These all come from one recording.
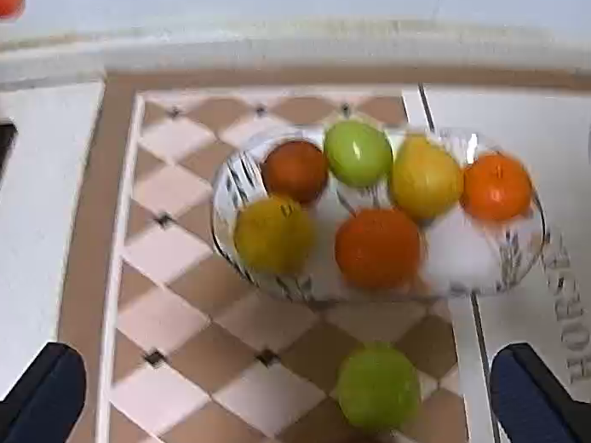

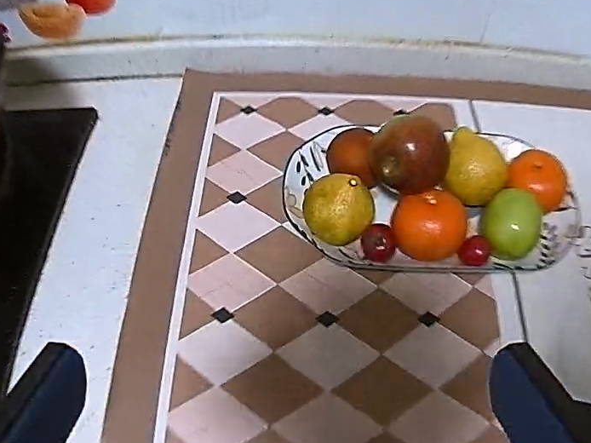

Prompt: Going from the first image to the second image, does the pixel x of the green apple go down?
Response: no

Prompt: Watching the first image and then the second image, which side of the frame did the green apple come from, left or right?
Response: left

